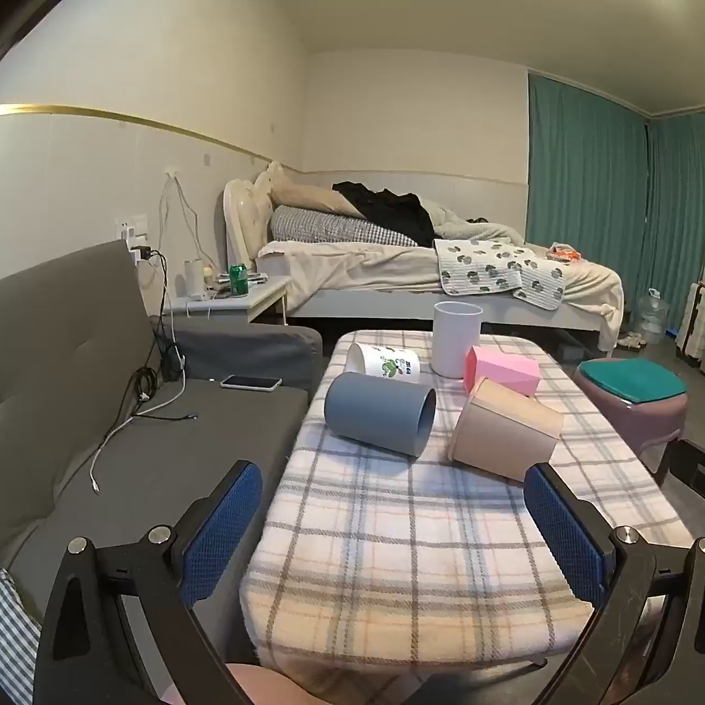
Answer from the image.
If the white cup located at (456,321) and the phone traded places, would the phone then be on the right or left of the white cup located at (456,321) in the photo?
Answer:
Right.
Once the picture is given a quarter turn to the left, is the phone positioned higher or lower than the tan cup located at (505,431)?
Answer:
Lower.
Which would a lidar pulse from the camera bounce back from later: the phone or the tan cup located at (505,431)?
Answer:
The phone.
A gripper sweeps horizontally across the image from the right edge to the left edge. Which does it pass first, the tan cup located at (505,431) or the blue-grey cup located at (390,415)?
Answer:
The tan cup.
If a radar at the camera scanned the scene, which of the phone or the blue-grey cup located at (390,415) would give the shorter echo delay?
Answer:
The blue-grey cup.
